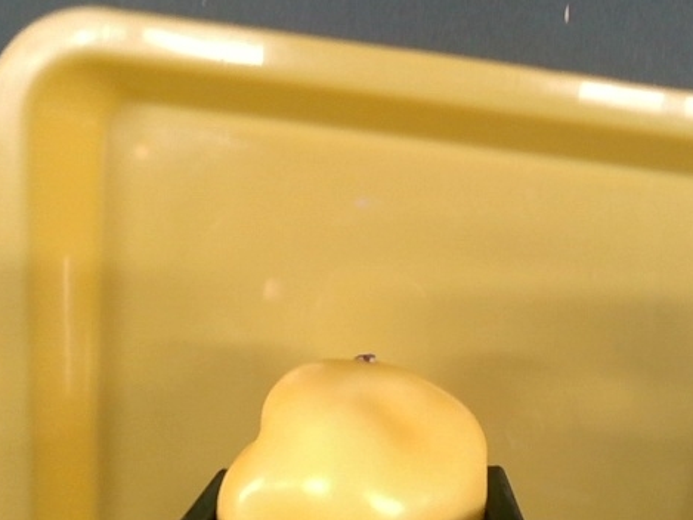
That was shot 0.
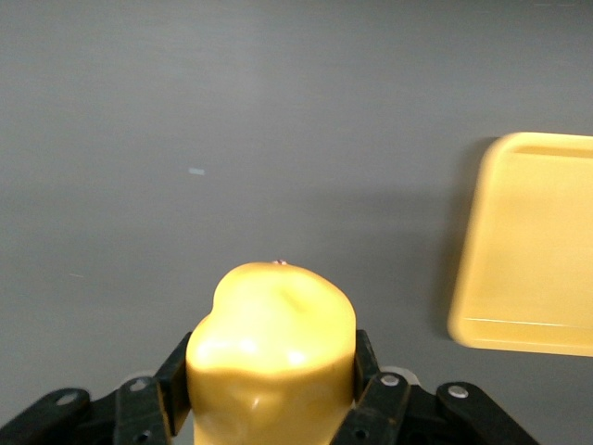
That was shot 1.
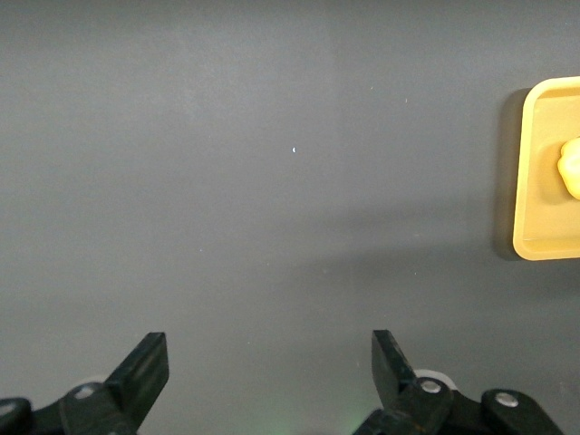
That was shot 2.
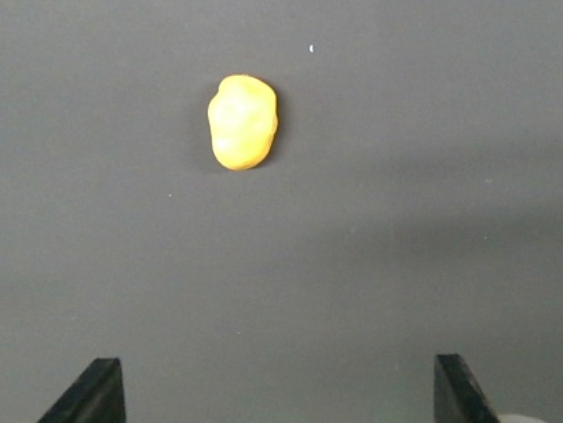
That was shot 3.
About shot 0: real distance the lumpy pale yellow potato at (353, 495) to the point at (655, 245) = 16.5 centimetres
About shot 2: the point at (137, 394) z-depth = 12.2 centimetres
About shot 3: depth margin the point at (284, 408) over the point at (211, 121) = 15.1 centimetres
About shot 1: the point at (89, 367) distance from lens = 50.8 centimetres
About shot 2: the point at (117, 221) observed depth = 55.7 centimetres
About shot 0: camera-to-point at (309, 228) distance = 22.2 centimetres
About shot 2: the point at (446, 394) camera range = 10.2 centimetres
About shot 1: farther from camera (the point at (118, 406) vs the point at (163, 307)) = the point at (163, 307)
